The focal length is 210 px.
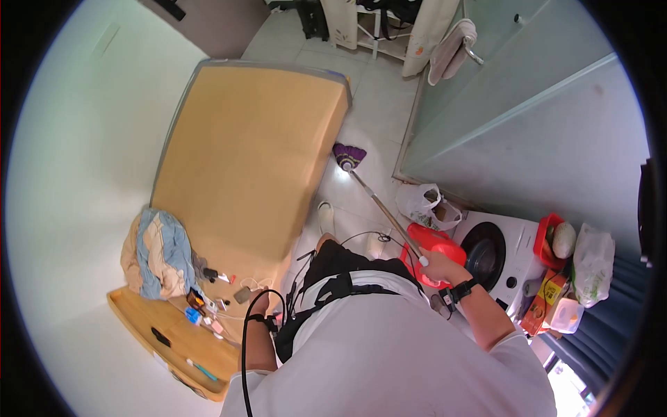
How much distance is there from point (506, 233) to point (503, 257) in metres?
0.12

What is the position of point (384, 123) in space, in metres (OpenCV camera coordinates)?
(0.364, -0.610, 1.339)

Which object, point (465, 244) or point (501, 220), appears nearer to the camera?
point (501, 220)

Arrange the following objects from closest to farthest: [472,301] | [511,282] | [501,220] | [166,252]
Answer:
[472,301]
[511,282]
[501,220]
[166,252]

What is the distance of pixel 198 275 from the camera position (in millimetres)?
1121

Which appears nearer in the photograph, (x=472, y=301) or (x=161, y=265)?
(x=472, y=301)

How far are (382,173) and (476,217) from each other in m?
0.69

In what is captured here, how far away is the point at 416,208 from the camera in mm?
1164

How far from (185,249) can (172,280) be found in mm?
217

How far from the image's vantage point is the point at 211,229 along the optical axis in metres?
1.11

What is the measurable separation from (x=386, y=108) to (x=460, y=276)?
4.060 ft

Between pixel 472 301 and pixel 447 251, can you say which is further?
pixel 447 251

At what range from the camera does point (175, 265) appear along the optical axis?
1020 mm

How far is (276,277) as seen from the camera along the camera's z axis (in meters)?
1.11

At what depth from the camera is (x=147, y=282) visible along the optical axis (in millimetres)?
947

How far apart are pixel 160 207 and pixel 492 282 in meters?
2.05

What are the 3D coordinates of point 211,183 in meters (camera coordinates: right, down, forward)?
(-0.679, -0.164, 1.070)

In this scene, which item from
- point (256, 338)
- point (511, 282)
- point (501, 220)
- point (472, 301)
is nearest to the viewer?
point (472, 301)

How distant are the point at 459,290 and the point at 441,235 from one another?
3.156 feet

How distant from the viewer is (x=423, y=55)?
3.025 feet

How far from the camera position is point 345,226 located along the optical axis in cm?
145.5

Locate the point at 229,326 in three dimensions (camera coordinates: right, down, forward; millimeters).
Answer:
(-668, 750, 1136)

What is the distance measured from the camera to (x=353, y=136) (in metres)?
1.37
